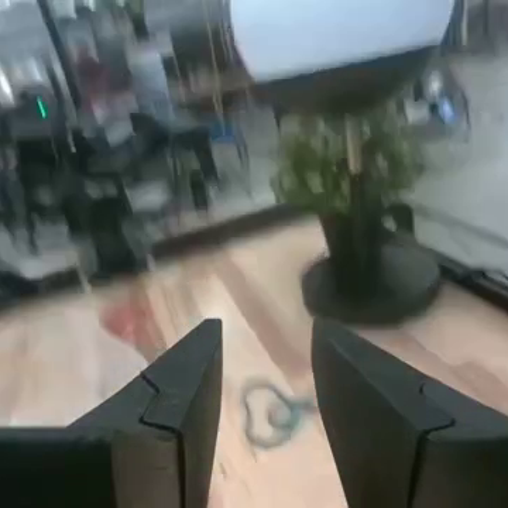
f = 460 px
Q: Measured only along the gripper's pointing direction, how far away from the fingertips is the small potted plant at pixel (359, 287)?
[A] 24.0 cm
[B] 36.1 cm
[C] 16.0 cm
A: [B] 36.1 cm
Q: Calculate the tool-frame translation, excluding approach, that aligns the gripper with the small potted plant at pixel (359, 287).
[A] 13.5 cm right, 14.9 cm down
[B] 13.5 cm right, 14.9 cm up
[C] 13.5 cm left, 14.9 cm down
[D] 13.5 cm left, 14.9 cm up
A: [A] 13.5 cm right, 14.9 cm down
